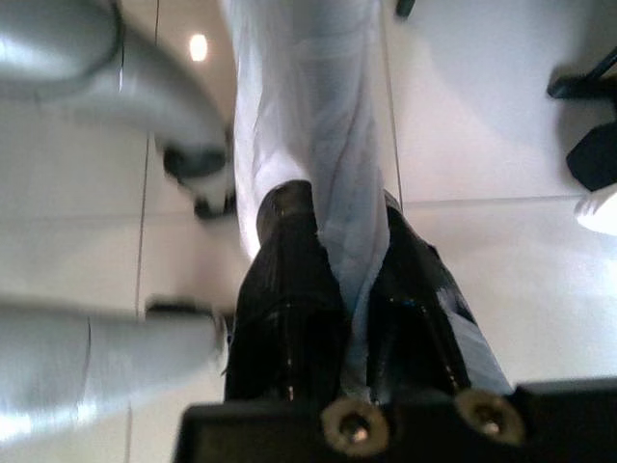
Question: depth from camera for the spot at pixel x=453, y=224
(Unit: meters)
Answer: 0.779

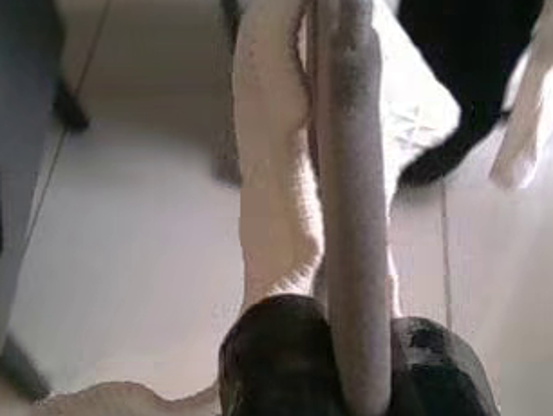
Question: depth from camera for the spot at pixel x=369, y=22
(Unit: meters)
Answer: 0.082

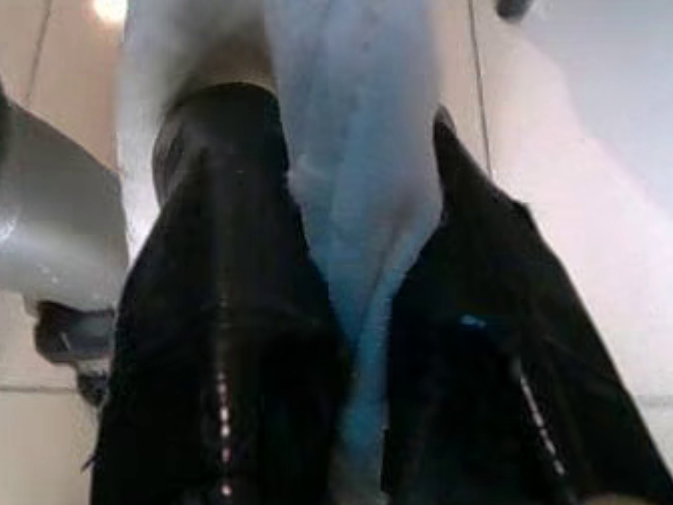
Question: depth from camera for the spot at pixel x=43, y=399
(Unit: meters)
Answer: 0.840

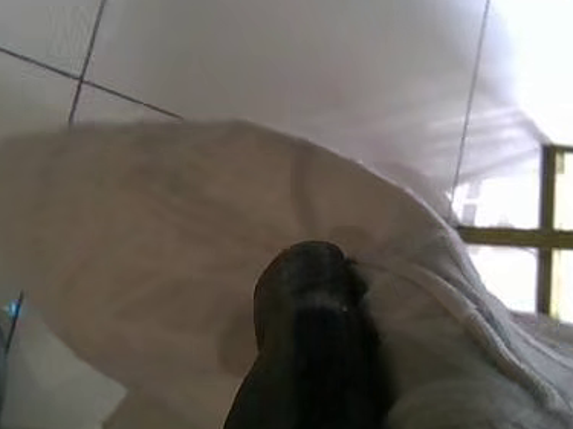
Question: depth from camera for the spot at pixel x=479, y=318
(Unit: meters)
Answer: 0.071

